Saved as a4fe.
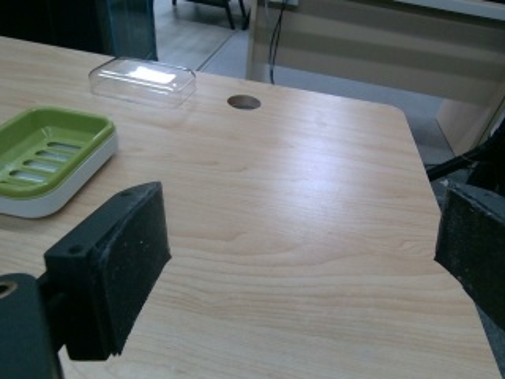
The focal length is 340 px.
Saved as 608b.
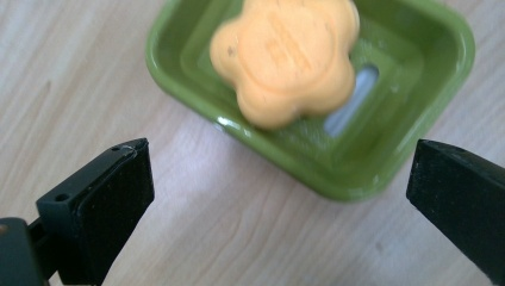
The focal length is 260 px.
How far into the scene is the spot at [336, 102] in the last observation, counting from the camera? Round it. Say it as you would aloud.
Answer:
Ten centimetres.
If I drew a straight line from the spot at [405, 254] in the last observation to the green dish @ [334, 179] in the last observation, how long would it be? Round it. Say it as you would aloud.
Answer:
Seven centimetres.
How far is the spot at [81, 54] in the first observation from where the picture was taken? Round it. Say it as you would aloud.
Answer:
Fifty-nine centimetres.
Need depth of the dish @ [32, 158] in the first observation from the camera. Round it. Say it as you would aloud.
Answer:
Thirty-five centimetres.
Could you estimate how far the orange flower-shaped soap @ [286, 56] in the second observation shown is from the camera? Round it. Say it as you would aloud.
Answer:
Ten centimetres.
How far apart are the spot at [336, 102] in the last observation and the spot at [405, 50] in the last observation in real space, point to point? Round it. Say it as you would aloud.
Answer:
Five centimetres.
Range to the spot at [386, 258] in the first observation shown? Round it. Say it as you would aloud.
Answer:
Thirty centimetres.
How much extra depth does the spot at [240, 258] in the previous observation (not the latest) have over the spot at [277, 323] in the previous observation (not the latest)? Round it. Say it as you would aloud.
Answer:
Four centimetres.
